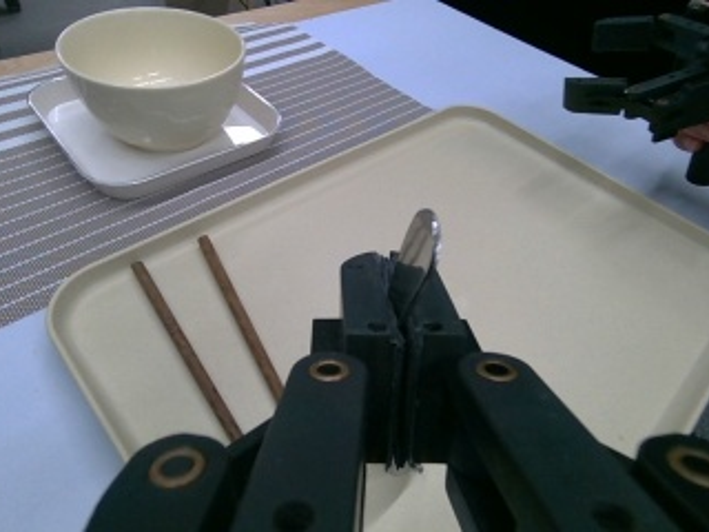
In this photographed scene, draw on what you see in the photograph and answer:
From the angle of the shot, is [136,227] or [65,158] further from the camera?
[65,158]

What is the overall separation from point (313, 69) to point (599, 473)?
47.0 cm

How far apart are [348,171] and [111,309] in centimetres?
19.0

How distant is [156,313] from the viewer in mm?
253

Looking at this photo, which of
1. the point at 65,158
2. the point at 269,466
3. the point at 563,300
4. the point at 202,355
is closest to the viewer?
the point at 269,466

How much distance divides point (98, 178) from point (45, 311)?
11.0 cm

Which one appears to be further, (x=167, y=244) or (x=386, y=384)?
(x=167, y=244)

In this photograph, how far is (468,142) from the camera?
41.2cm

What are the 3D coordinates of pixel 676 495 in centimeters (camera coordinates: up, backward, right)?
(-2.5, -5.3, 3.5)

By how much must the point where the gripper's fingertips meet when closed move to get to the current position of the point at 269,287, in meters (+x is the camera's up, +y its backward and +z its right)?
(-0.005, -0.163, -0.055)

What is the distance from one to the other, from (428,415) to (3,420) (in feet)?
0.706

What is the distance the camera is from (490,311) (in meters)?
0.290

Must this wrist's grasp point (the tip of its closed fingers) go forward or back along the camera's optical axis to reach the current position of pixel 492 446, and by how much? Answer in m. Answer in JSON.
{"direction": "back", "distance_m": 0.053}

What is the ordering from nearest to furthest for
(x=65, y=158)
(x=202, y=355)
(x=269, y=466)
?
(x=269, y=466) → (x=202, y=355) → (x=65, y=158)

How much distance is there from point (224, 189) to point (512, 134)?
0.825 feet

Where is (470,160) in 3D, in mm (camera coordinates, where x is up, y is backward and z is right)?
(85, -393, 94)

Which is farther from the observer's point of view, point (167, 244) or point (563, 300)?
point (563, 300)

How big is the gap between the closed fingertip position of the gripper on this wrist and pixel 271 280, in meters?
0.175

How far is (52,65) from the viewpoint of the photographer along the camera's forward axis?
450mm

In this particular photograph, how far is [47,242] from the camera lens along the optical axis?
10.90 inches

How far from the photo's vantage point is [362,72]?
1.568 feet

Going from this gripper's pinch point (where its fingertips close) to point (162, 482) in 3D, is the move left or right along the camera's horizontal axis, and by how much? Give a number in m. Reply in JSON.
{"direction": "left", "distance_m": 0.027}

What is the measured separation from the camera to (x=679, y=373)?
0.275 m

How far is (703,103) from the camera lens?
0.313m

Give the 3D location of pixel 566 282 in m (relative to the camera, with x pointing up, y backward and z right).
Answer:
(-0.011, -0.314, 0.136)

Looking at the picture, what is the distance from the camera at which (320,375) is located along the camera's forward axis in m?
0.072

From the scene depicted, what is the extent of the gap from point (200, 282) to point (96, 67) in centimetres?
19.0
